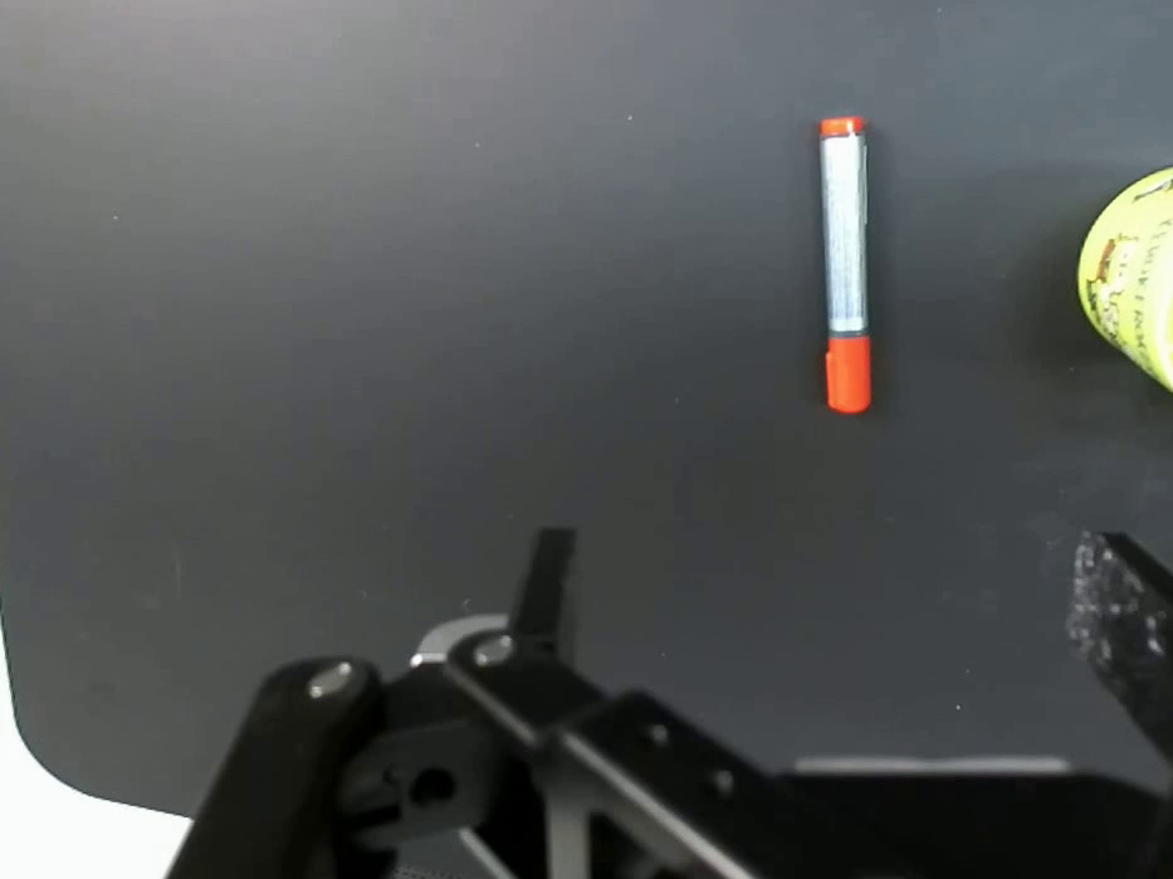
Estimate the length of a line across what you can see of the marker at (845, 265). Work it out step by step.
Real size ≈ 12.8 cm
Edges: (842, 117), (848, 412)
Size in pixels = √((848 − 842)² + (412 − 117)²) = 295 px
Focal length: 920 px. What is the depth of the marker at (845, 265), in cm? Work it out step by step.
Distance = focal length × real size / size in pixels = 920 × 12.8 / 295 = 39.9 cm
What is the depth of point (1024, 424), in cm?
43.3
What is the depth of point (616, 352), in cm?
44.6
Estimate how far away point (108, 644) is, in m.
0.546
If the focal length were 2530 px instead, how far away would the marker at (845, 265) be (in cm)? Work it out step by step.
Distance = focal length × real size / size in pixels = 2530 × 12.8 / 295 = 109.8 cm
